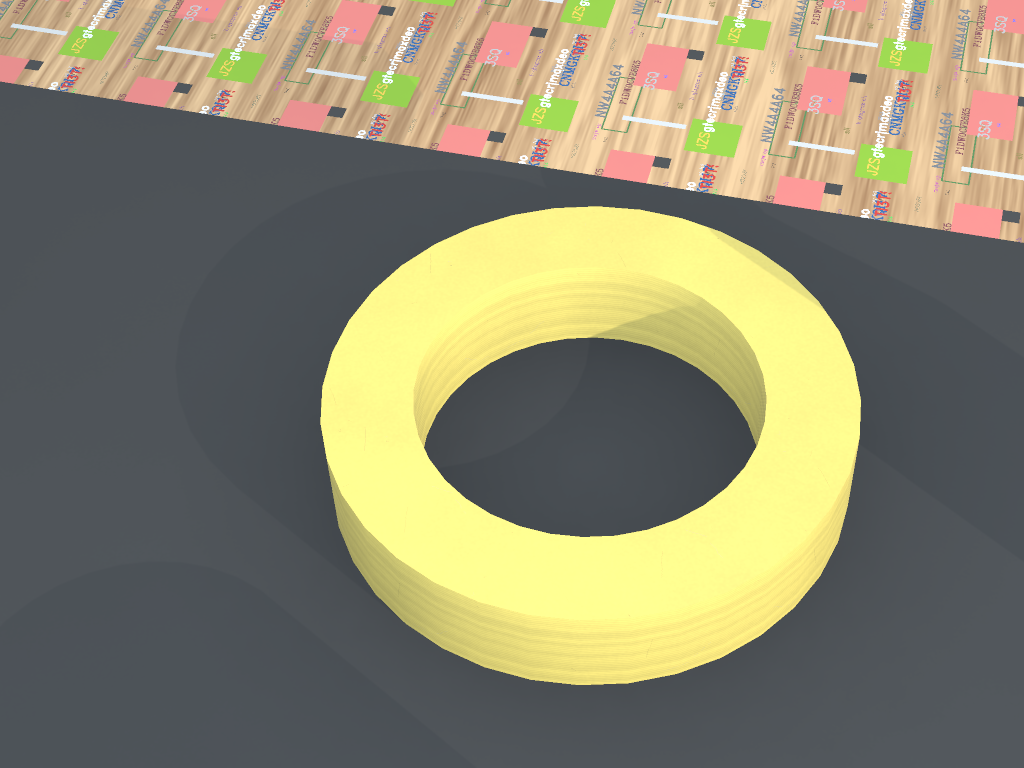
- farther one between the point at 963,20 and the point at 817,376: the point at 963,20
- range offset the point at 649,176 behind the point at 950,590: 1.227 meters
- the point at 665,688 z distance from camera: 0.376 meters
- the point at 753,715 range from camera: 0.371 meters
- measured depth of the point at 1007,300: 0.443 meters
